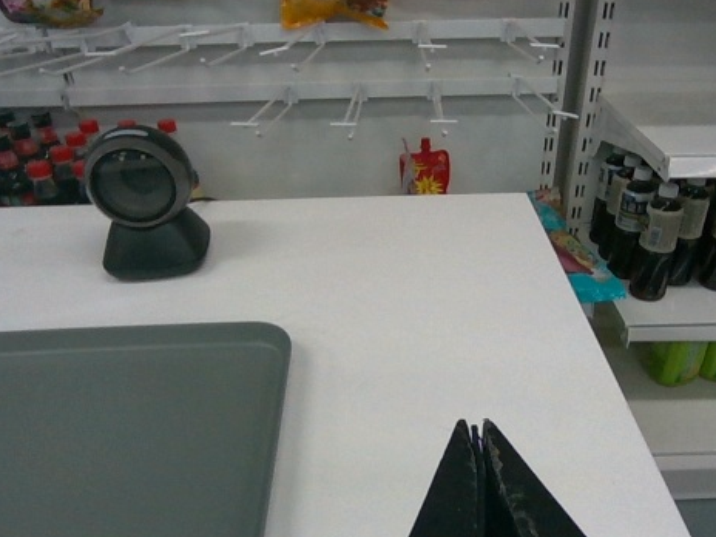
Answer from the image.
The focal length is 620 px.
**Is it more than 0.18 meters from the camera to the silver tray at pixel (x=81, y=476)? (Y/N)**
Y

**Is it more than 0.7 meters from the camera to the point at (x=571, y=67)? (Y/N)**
Y

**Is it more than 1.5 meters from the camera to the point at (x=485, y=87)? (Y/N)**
N

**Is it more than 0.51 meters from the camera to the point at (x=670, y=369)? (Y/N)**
Y

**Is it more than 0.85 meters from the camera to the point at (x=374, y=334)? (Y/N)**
N

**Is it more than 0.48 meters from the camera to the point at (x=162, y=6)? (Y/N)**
Y

